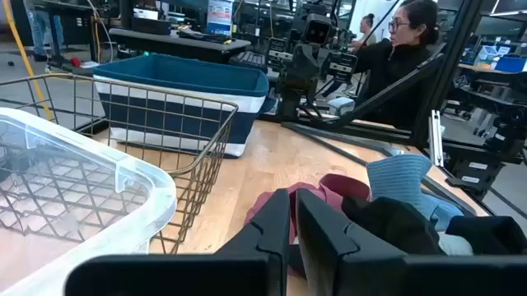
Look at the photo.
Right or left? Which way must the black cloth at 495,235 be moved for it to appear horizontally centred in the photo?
Left.

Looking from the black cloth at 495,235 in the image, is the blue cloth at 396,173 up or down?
Up.

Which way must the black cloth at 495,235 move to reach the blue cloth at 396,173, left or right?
Left.

